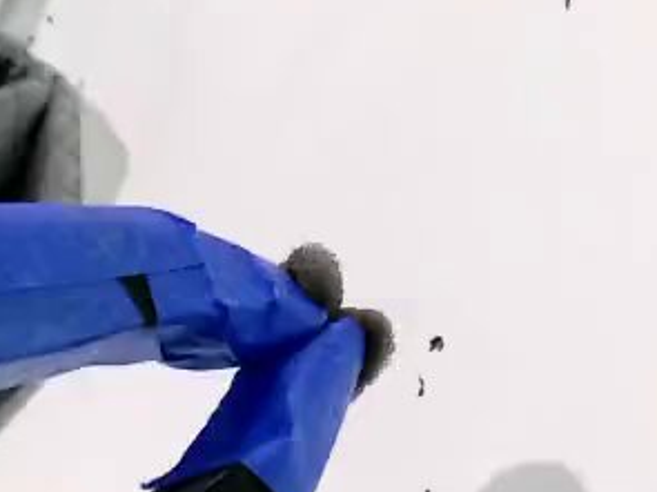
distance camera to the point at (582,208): 183mm
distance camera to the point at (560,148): 194mm
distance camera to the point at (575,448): 159mm
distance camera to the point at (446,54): 240mm
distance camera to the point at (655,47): 187mm
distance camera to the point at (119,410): 274mm
